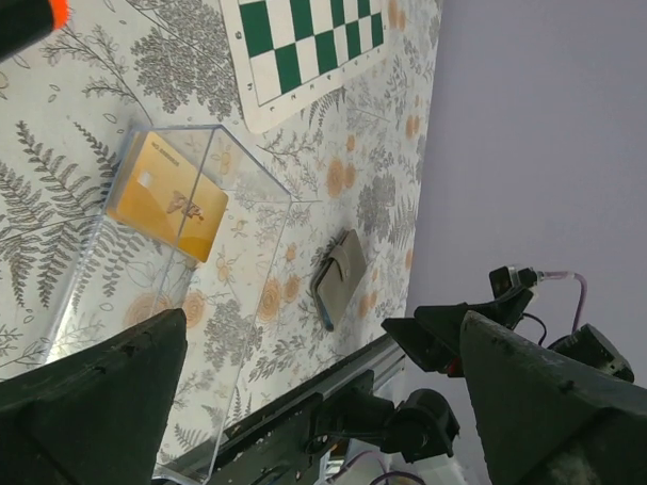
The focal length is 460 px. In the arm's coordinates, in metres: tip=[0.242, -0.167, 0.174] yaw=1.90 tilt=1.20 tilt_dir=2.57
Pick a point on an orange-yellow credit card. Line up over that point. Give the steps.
Orange-yellow credit card: at (148, 205)
Spot straight below the gripper: (15, 259)
Error right in the picture ≈ 0.075 m
Error up in the picture ≈ 0.018 m
Picture right, in the arm's axes = (cos(yaw), sin(yaw)) = (cos(1.90), sin(1.90)) = (-0.323, 0.946)
Picture up, in the arm's axes = (-sin(yaw), cos(yaw)) = (-0.946, -0.323)
Move = error right · picture right + error up · picture up = 0.075 · (-0.323, 0.946) + 0.018 · (-0.946, -0.323) = (-0.041, 0.065) m
Goal = tip + move = (0.242, -0.167) + (-0.041, 0.065) = (0.201, -0.102) m
Length of the move = √((-0.041)² + 0.065²) = 0.077 m
Lined up to begin with (within 0.02 m)? 0.077 ≥ 0.02, so no
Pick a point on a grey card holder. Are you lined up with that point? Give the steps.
Grey card holder: at (337, 279)
Spot straight below the gripper: (15, 259)
Error right in the picture ≈ 0.336 m
Error up in the picture ≈ -0.101 m
Picture right, in the arm's axes = (cos(yaw), sin(yaw)) = (cos(1.90), sin(1.90)) = (-0.323, 0.946)
Picture up, in the arm's axes = (-sin(yaw), cos(yaw)) = (-0.946, -0.323)
Move = error right · picture right + error up · picture up = 0.336 · (-0.323, 0.946) + (-0.101) · (-0.946, -0.323) = (-0.013, 0.350) m
Goal = tip + move = (0.242, -0.167) + (-0.013, 0.350) = (0.229, 0.183) m
Length of the move = √((-0.013)² + 0.350²) = 0.350 m
Lined up (within 0.02 m)? 0.350 ≥ 0.02, so no
